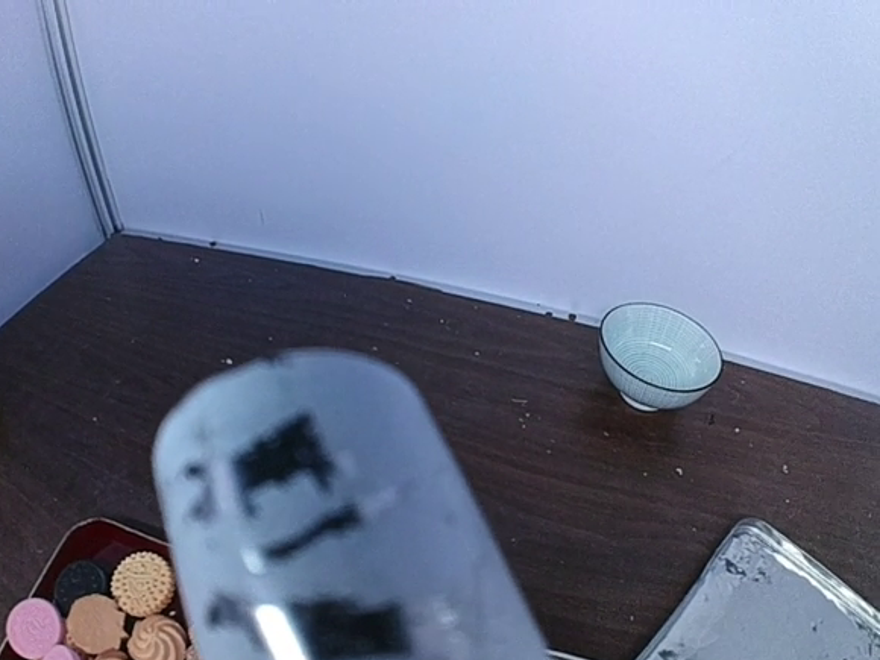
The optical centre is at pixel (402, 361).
Tell me where the nut-flecked cookie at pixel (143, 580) is, measured from the fingertips: x, y, z in centimeters, camera axes x right, y down, z forward. Answer: (-17.5, 9.3, 20.1)
